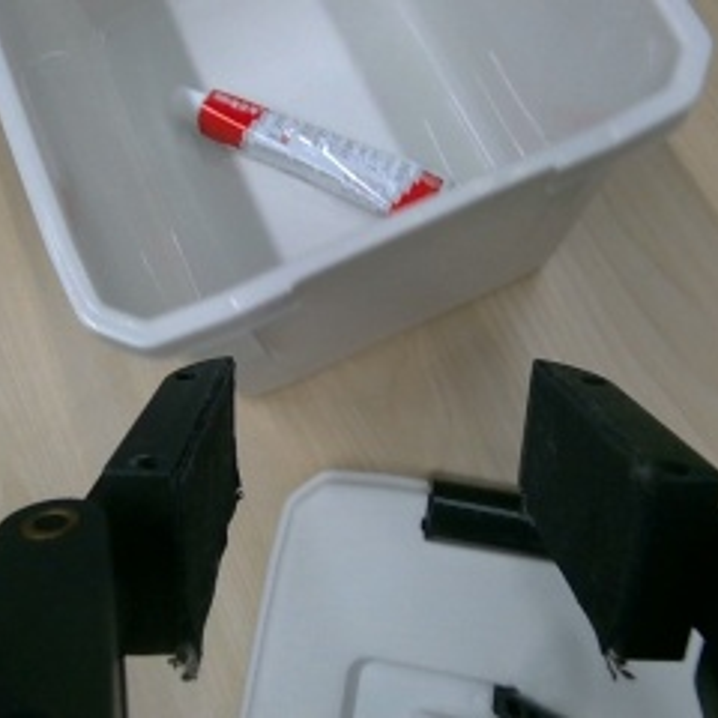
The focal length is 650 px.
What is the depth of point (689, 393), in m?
0.270
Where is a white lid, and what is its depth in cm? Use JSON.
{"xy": [387, 599], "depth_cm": 23.8}
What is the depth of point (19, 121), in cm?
16.0
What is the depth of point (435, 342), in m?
0.286
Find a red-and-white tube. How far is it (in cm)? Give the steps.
Pixel: (309, 148)
Edge pixels: (298, 179), (318, 126)
Span in the image = √((318 − 298)² + (179 − 126)²) = 57 px
Actual span ≈ 2.5 cm
Distance = focal length × actual span / span in the image = 650 × 2.5 / 57 = 28.5 cm
